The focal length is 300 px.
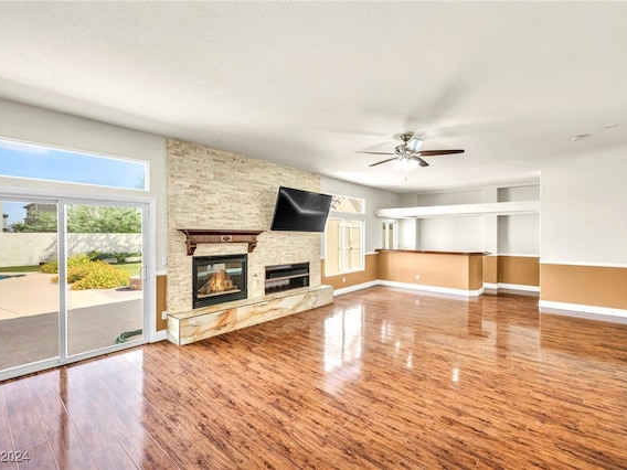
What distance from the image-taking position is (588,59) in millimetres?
2279

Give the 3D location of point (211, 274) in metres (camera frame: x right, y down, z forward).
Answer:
(-1.71, 0.66, 5.11)

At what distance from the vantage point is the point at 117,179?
4094 millimetres

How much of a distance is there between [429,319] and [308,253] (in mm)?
2891

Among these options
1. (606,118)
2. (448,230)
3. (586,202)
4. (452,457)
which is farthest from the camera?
(448,230)

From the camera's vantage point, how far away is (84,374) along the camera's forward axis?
11.2 feet

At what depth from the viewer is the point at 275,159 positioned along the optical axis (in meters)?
5.66

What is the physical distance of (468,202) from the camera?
30.2 feet

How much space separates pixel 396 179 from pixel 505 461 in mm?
6274

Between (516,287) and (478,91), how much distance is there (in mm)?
7451

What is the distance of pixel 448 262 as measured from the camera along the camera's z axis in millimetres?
7894

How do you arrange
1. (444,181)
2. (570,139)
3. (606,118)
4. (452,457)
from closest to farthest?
(452,457) → (606,118) → (570,139) → (444,181)

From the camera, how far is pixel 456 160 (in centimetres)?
550

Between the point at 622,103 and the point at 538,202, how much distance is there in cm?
422

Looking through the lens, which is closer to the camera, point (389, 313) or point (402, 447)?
point (402, 447)

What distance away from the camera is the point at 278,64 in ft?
8.07

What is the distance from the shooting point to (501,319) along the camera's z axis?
5.52 m

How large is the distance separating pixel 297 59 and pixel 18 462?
3.54 meters

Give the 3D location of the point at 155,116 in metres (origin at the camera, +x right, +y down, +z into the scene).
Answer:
(-1.89, -1.42, 3.65)

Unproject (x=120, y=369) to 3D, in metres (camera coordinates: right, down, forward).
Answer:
(-2.23, 1.56, 3.55)

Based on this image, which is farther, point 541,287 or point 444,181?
point 444,181

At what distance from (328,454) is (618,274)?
6483 mm

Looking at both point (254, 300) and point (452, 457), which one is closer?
point (452, 457)
